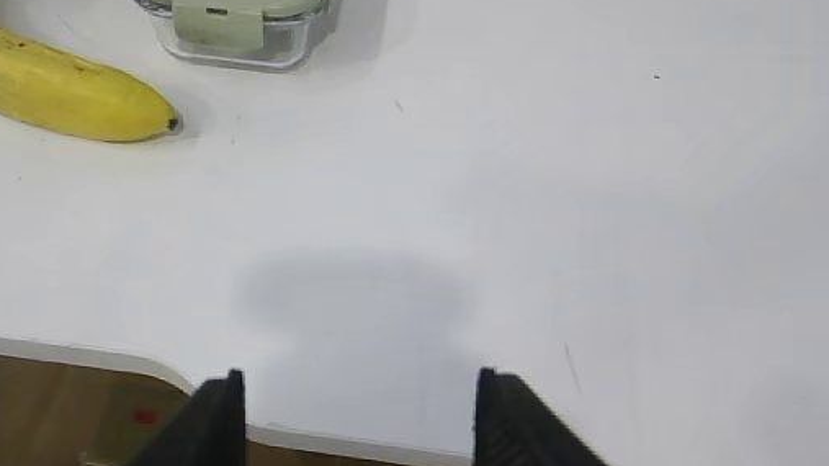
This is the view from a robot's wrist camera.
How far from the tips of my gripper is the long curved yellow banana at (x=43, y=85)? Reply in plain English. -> Estimated at 33.6cm.
